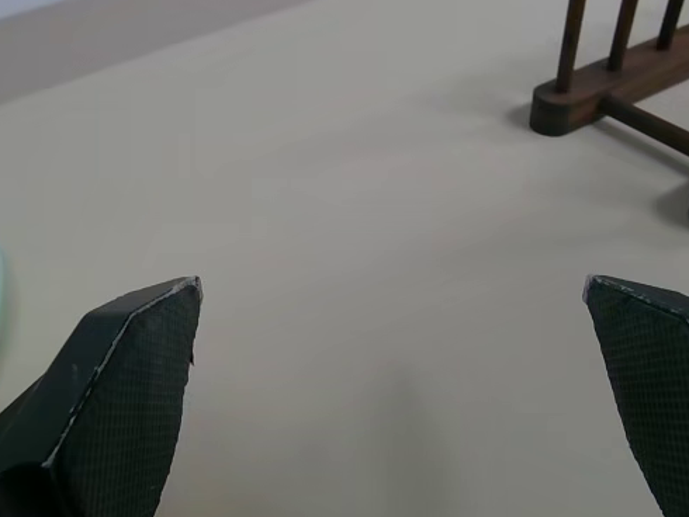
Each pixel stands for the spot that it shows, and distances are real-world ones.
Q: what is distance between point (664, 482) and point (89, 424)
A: About 77mm.
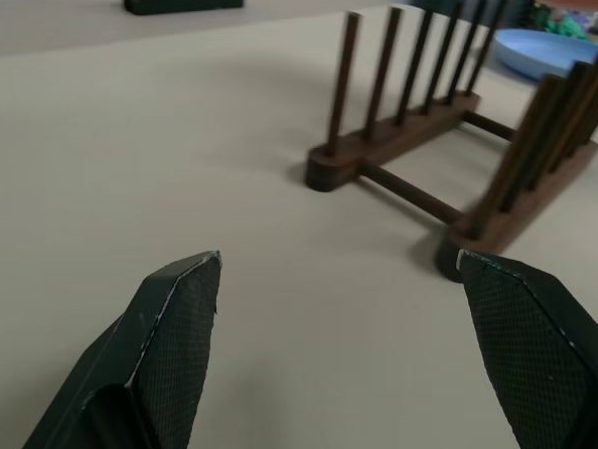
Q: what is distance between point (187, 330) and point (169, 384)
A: About 12mm.
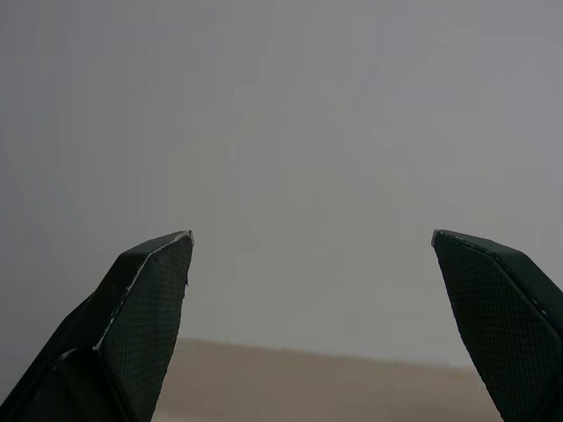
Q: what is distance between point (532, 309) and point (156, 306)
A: About 73mm.
